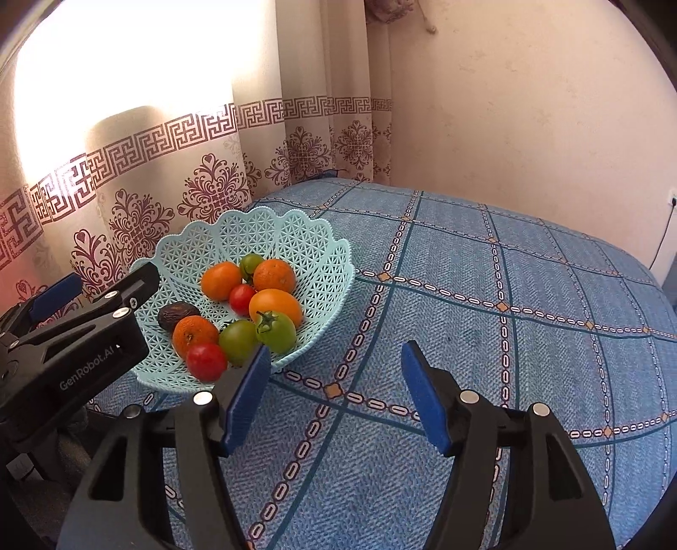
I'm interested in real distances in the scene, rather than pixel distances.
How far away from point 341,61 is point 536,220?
59.4cm

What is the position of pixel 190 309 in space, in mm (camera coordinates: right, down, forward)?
(-127, 26, 200)

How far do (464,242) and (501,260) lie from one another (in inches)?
2.17

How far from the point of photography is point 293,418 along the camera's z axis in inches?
6.08

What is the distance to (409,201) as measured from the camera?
41.2cm

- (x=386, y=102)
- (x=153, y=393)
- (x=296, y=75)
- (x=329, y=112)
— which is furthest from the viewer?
(x=386, y=102)

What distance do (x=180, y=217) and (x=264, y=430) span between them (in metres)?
0.355

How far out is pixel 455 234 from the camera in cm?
32.3

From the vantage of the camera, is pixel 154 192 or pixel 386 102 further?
pixel 386 102

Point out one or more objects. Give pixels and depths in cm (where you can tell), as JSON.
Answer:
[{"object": "pale wall", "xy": [529, 105]}, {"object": "patterned curtain", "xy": [169, 169], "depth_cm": 30.6}, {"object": "dark avocado", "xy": [177, 315], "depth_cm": 18.7}, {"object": "light blue lattice basket", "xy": [202, 241], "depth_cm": 26.3}]

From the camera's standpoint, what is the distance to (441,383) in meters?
0.081

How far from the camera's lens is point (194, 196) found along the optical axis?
1.126ft

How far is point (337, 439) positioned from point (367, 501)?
4.6 centimetres

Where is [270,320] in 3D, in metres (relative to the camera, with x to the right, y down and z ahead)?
(-0.043, 0.027, 0.164)

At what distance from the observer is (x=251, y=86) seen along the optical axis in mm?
348

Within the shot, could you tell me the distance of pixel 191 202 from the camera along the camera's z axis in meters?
0.348

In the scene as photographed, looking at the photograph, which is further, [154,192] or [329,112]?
[329,112]

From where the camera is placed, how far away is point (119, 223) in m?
0.261
